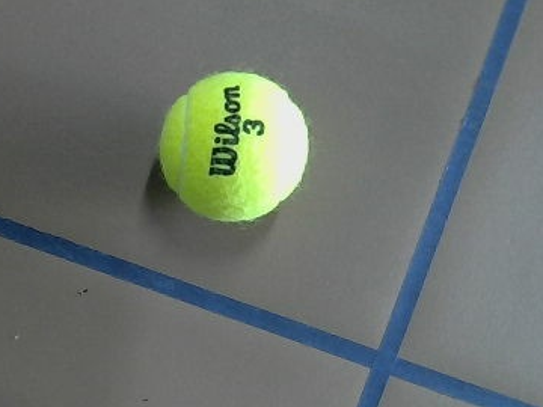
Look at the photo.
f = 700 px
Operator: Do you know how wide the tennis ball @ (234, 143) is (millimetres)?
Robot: 64
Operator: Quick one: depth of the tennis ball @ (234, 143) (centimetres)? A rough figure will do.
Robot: 30
